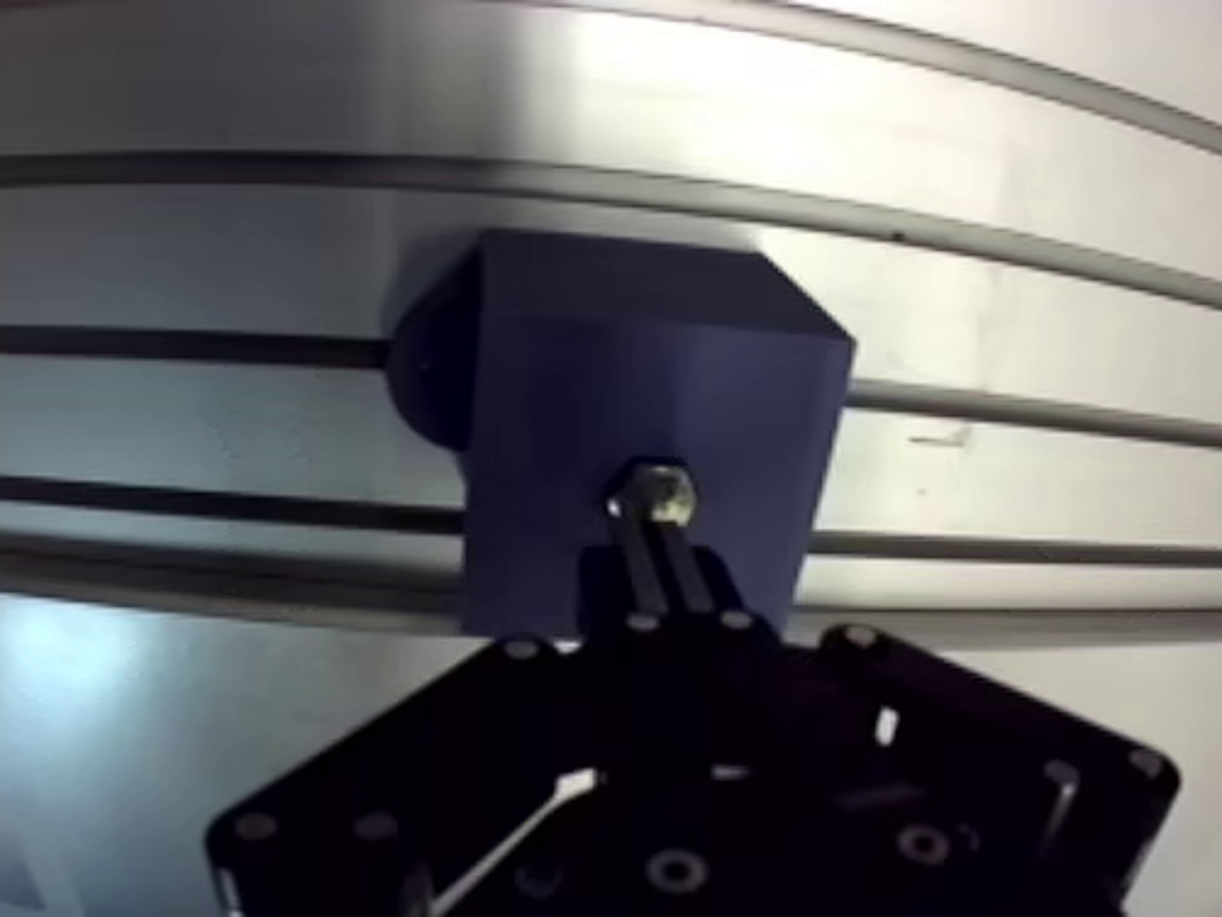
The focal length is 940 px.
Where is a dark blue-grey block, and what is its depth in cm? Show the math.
Pixel: (659, 354)
Endpoints: (469, 434), (832, 434)
Size in the image = 832 − 469 = 363 px
Physical size ≈ 7.5 cm
Depth = focal length × physical size ÷ size in the image = 940 × 7.5 ÷ 363 = 19.4 cm
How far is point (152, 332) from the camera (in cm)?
25.1
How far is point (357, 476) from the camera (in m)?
0.267
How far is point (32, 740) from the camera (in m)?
0.303
